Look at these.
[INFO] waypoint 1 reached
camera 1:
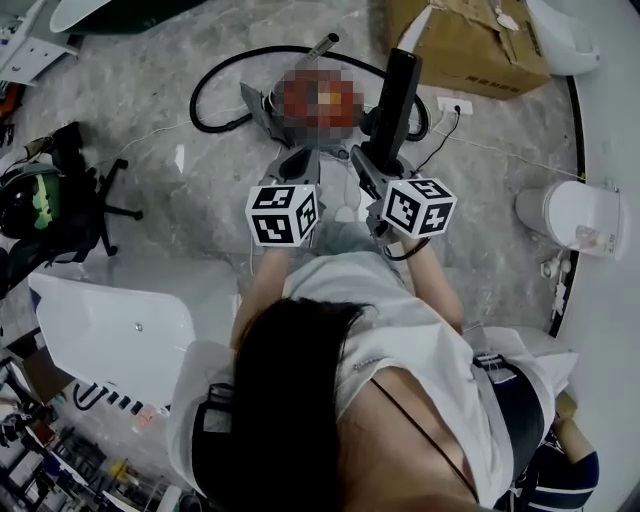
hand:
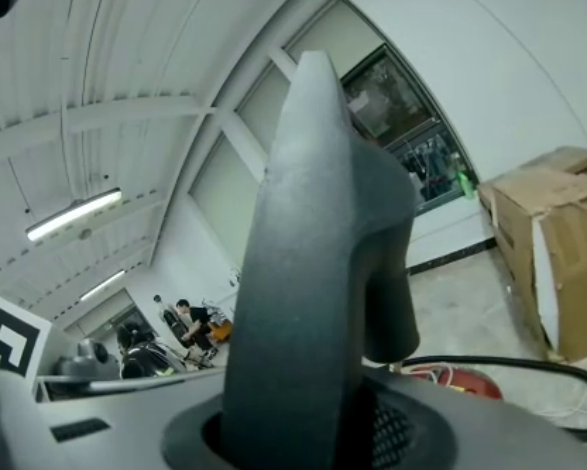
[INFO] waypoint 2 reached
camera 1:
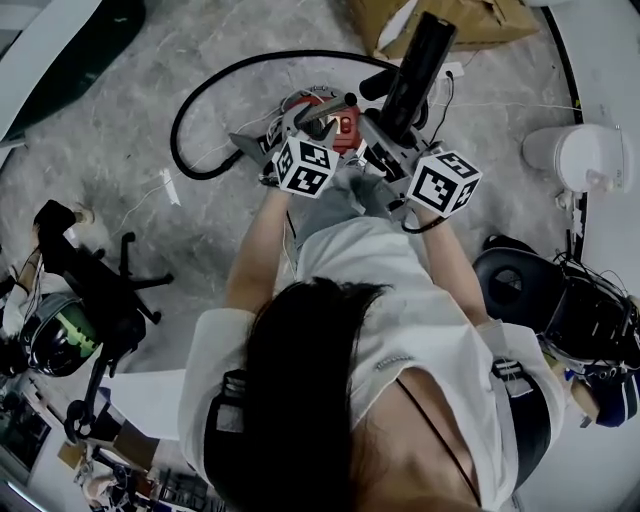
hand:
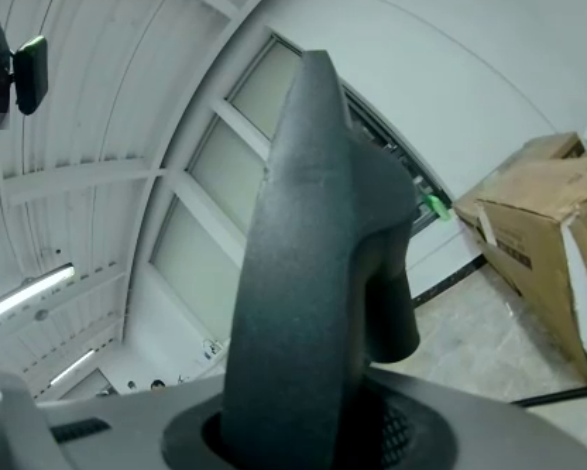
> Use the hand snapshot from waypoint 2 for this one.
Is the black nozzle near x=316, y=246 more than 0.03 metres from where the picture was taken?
yes
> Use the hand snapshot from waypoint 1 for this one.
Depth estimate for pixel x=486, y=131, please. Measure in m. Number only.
1.08
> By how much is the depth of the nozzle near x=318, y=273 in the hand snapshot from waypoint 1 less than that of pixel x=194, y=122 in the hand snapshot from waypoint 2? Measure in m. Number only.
1.90
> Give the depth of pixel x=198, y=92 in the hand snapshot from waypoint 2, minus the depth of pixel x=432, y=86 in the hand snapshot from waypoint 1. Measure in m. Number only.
0.66
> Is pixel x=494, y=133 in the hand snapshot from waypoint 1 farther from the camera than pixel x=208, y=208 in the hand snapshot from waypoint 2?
no
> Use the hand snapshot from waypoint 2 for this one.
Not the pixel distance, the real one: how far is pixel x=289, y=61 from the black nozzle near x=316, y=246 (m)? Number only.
2.21
